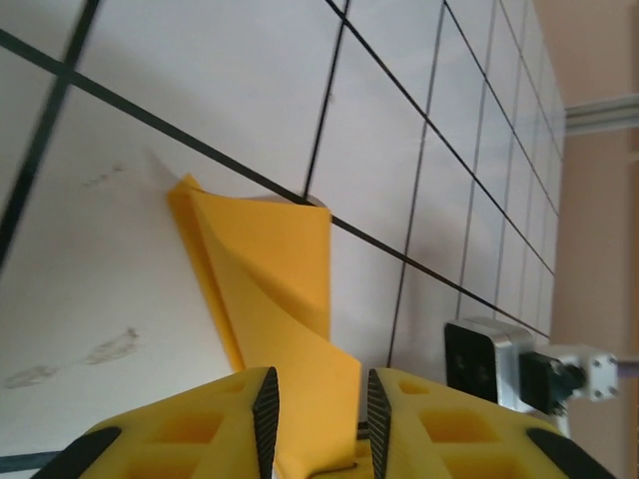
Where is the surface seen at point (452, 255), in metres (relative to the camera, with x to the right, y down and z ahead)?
(0.106, 0.011, 0.311)

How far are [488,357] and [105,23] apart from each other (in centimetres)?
19.9

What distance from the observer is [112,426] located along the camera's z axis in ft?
0.212

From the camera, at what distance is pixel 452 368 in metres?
0.212

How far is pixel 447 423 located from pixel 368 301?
0.151 meters

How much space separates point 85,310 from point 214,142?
0.229 ft

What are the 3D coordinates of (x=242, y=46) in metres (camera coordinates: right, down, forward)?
(-0.029, -0.075, 0.151)

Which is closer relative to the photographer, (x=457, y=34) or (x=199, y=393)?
(x=199, y=393)

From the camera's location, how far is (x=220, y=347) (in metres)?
0.145

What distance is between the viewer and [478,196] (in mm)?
355

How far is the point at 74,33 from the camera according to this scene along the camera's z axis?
0.351 ft

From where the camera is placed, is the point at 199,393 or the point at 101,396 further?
the point at 101,396

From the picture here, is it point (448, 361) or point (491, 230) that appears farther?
point (491, 230)

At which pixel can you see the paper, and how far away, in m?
(280, 269), 0.167 m

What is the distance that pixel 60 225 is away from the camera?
0.345 feet

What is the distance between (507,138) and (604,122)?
0.433 meters

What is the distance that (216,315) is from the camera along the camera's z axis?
0.144 m

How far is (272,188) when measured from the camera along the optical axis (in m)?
0.164
